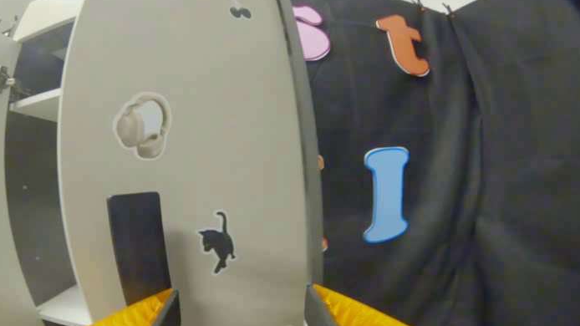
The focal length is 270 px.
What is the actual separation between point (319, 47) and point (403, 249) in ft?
2.445

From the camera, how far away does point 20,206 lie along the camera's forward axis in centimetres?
29.4

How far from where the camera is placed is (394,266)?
30.37 inches

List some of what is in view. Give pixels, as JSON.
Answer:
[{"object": "dark handle", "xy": [136, 246]}]

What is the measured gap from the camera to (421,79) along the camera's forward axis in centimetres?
80.5

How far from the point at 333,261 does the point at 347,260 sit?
0.152 feet

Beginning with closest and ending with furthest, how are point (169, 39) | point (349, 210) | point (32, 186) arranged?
1. point (169, 39)
2. point (32, 186)
3. point (349, 210)

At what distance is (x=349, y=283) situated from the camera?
2.441ft

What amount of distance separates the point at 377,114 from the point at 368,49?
246 mm

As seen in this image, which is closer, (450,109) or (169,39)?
(169,39)

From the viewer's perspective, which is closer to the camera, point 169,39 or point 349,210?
point 169,39

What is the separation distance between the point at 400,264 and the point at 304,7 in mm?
983

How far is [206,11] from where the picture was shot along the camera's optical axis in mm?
242

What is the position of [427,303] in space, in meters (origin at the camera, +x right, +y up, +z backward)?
(0.556, -0.570, -0.793)

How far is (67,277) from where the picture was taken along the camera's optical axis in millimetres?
396

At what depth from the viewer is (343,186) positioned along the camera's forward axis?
0.739 meters

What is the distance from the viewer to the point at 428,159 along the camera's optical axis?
79.6 cm

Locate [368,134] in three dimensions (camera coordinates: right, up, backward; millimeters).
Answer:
(232, 93, -756)
